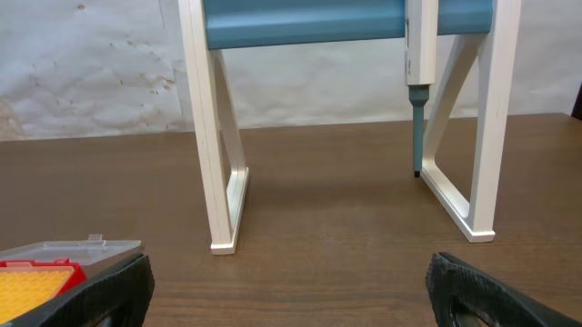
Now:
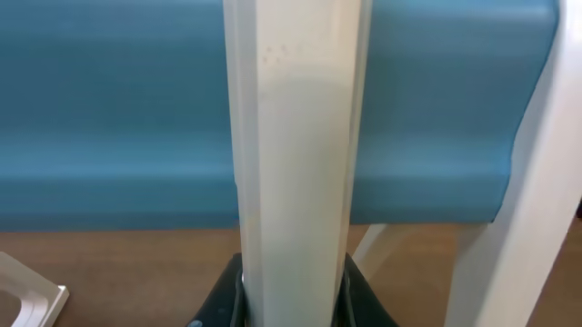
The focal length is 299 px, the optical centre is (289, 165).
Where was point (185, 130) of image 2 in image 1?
out of view
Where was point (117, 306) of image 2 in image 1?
[280, 176]
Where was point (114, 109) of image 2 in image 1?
out of view
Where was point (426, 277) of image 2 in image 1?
hidden
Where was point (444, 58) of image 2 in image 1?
out of view
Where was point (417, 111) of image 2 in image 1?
out of view
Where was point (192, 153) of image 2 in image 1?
out of view
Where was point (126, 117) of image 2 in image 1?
out of view
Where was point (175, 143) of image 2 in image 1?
out of view
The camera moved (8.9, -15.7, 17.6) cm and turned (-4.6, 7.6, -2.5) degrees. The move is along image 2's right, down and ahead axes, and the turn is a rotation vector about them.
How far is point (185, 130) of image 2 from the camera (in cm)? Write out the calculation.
In image 1: out of view, so can't triangulate
Depth by eye ~ 7.0 cm
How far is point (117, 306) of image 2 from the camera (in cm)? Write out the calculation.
In image 1: (280, 176)
Lens distortion: small
Corrected for the turn = (280, 176) rotated by (4.6, -7.6, 2.5) degrees = (240, 151)
Parallax in y = 151 - 306 = -155 px
Pixels from centre = 151 - 165 = -14 px
Depth = (focal length * move down - pixels from centre * move ahead) / parallax = (299 * (-15.7) - (-14) * 17.6) / (-155) = (-4694.3 - (-246.4)) / (-155) = -4447.9 / (-155) = 28.7 cm
